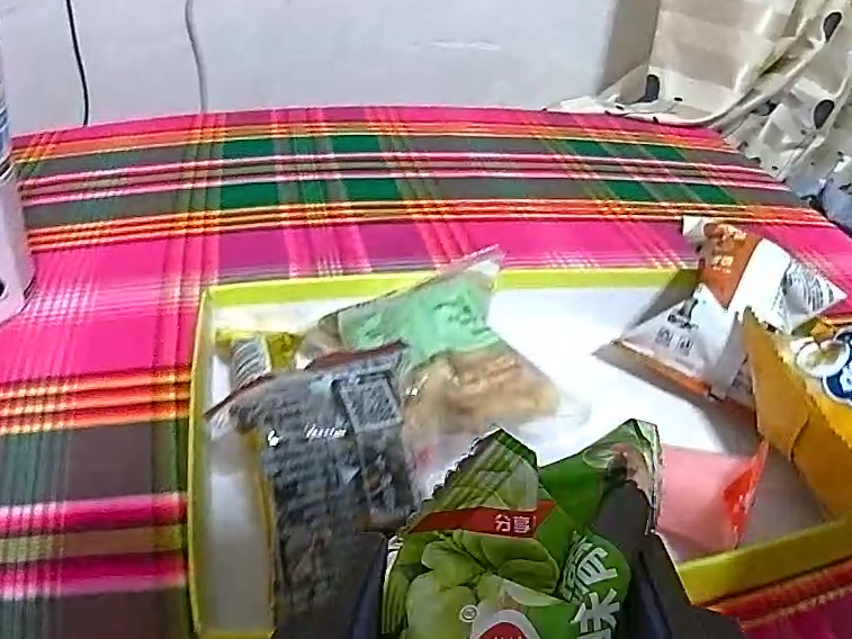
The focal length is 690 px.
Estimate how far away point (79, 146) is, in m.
0.419
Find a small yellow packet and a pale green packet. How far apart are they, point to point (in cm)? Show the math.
Small yellow packet: at (833, 393), depth ≈ 23.2 cm
Pale green packet: at (502, 601), depth ≈ 9.9 cm
Gap across the image ≈ 12.4 cm
Depth gap = 23.2 - 9.9 = 13.3 cm
Distance = √(gap across the image² + depth gap²) = √(12.4² + 13.3²) = 18.2 cm
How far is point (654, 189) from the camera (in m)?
0.492
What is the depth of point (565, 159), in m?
0.506
